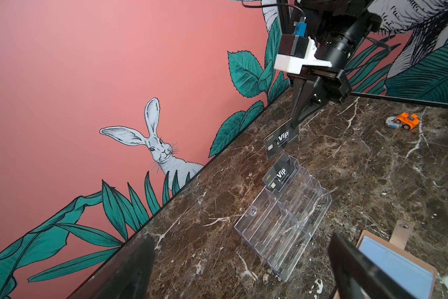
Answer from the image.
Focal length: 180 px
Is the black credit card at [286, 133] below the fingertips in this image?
No.

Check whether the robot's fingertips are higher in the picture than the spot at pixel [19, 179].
No.

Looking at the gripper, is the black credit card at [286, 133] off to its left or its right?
To grasp the black credit card at [286, 133], the jaws have to slide right.

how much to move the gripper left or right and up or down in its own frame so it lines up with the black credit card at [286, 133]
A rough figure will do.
The in-plane displacement from the gripper axis to the black credit card at [286, 133] amounts to 9 cm right and 5 cm down.

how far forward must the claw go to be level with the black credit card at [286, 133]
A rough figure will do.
The fingertips would draw even with the black credit card at [286, 133] after a forward move of 25 cm.

